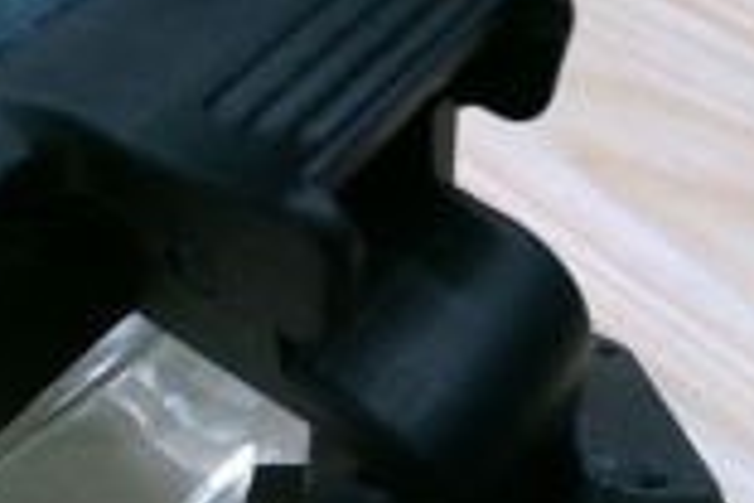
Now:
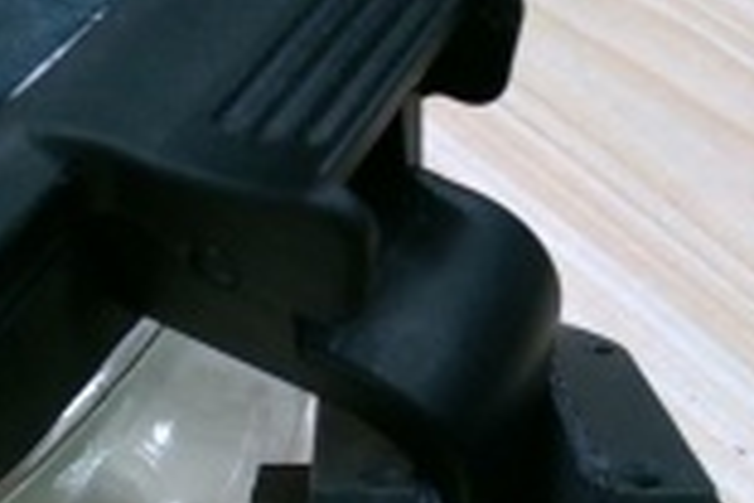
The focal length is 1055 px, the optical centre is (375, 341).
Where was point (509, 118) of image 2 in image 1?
hidden
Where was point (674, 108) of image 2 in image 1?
hidden
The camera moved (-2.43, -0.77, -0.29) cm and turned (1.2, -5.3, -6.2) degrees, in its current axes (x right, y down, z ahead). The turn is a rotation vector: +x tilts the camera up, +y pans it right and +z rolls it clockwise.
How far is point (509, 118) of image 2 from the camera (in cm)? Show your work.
Match in image 1: hidden, so can't triangulate
Depth by eye ≈ 19.0 cm
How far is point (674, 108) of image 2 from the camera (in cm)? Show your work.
Match in image 1: hidden, so can't triangulate
Depth by eye ≈ 19.6 cm
